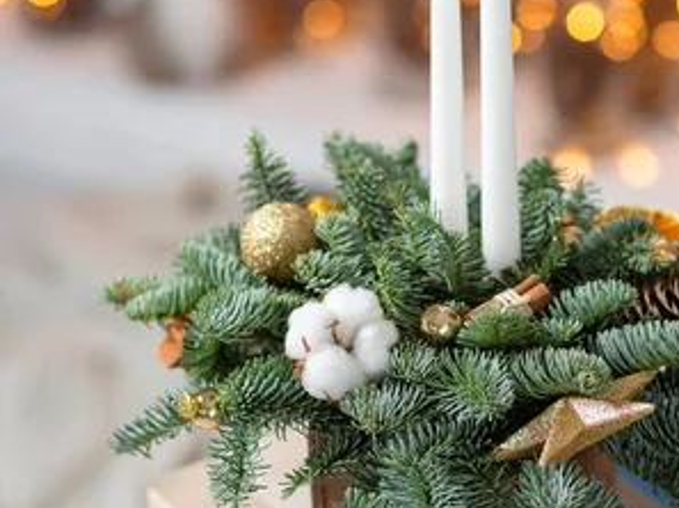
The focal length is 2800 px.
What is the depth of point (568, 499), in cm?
129.4
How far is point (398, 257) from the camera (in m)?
1.383
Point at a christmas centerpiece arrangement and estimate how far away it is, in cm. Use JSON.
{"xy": [472, 358], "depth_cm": 132.6}
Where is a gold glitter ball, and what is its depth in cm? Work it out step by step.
Location: (277, 239)
Endpoints: (254, 268), (300, 207)
Size in pixels = √((300 − 254)² + (268 − 207)²) = 76 px
True size ≈ 3.9 cm
Depth = focal length × true size ÷ size in pixels = 2800 × 3.9 ÷ 76 = 143.7 cm
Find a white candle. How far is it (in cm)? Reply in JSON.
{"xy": [499, 106], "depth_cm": 136.5}
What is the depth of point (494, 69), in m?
1.365
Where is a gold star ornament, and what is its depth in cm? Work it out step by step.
Location: (579, 422)
Endpoints: (497, 458), (652, 378)
Size in pixels = √((652 − 497)² + (458 − 378)²) = 174 px
True size ≈ 8.2 cm
Depth = focal length × true size ÷ size in pixels = 2800 × 8.2 ÷ 174 = 132.0 cm
